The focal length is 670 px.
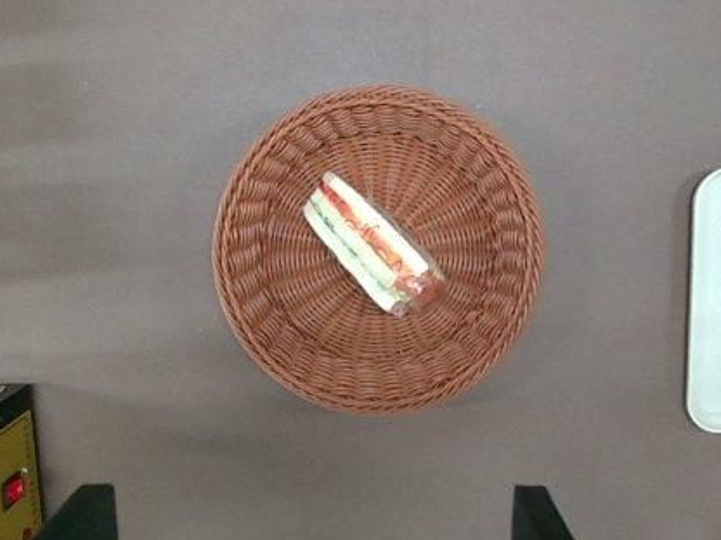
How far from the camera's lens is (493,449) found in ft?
2.13

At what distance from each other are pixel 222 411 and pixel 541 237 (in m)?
0.34

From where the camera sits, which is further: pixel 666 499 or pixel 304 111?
pixel 666 499

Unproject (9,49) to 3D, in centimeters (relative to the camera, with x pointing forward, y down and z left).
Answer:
(59.2, -19.3, 30.6)

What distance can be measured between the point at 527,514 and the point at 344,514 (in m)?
0.56

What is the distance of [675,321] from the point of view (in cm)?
63.5

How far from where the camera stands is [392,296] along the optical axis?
54.7cm

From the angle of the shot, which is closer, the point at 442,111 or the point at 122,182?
the point at 442,111

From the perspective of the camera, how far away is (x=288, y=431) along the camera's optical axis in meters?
0.65

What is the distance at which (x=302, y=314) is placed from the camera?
2.019 ft

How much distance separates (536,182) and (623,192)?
0.08 m

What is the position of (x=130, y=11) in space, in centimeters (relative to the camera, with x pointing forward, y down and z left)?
(58.9, -22.6, 20.0)

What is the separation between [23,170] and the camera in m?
0.61

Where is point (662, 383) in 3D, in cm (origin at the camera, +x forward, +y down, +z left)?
(64.3, 11.0, -29.3)

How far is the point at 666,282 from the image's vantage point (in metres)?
0.63

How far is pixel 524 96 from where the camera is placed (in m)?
0.60

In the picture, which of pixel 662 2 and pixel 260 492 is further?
pixel 260 492

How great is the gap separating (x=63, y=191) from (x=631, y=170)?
51.9cm

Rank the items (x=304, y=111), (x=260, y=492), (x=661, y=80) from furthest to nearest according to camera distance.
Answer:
1. (x=260, y=492)
2. (x=661, y=80)
3. (x=304, y=111)

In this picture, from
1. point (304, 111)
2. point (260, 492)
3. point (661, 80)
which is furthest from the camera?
point (260, 492)

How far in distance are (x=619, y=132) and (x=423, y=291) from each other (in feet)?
0.79

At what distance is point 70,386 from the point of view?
638mm

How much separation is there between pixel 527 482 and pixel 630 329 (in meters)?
0.19
